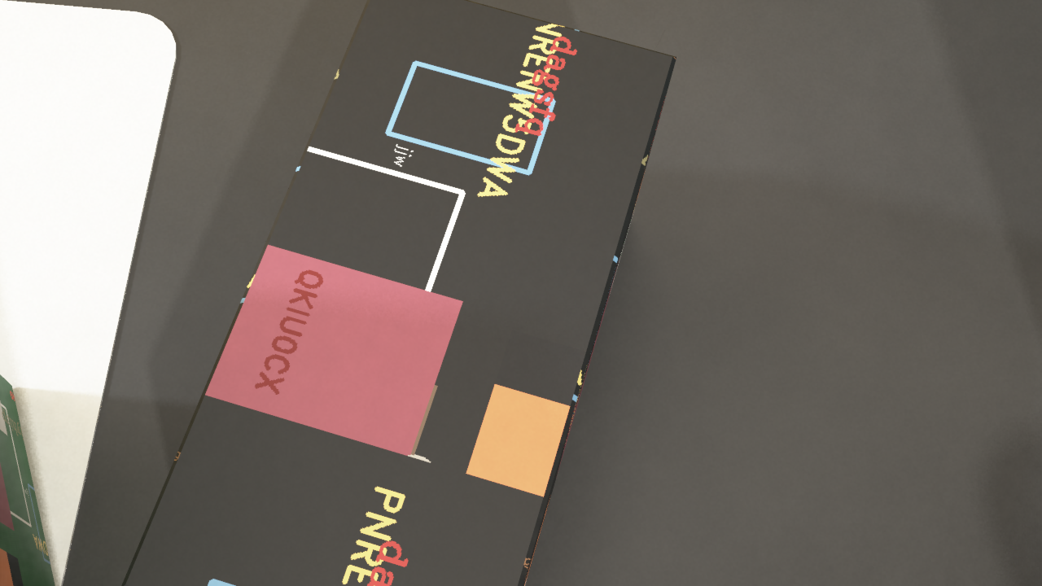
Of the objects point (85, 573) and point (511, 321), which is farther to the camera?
point (85, 573)

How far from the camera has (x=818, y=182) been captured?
1.054 ft

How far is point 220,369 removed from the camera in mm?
217

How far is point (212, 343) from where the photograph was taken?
0.297 meters

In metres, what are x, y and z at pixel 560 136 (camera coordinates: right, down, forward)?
(0.008, -0.030, 0.238)

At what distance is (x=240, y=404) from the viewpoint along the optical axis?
0.215m

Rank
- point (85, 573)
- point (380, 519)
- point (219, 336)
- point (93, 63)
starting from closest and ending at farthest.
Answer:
point (380, 519) < point (85, 573) < point (219, 336) < point (93, 63)

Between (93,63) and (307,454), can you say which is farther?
(93,63)

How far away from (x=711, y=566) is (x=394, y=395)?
4.01 inches

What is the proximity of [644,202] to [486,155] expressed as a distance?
8.9 centimetres

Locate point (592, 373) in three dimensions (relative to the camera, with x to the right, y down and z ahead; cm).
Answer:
(1.7, 1.9, 29.8)

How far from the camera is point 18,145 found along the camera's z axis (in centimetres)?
31.5

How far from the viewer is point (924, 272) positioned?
31.2 cm

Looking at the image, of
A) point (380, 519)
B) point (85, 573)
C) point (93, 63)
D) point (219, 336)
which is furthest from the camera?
point (93, 63)

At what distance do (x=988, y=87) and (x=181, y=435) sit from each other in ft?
0.748

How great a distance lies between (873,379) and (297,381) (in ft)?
0.492

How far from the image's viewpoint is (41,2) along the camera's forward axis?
0.333 m

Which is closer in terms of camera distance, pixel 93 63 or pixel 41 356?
pixel 41 356

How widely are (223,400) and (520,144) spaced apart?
73 millimetres

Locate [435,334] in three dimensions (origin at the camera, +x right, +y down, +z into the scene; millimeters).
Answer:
(-15, 7, 221)

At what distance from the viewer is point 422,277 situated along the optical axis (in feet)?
0.740

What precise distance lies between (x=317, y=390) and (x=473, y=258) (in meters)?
0.037

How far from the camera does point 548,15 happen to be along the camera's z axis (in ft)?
1.108
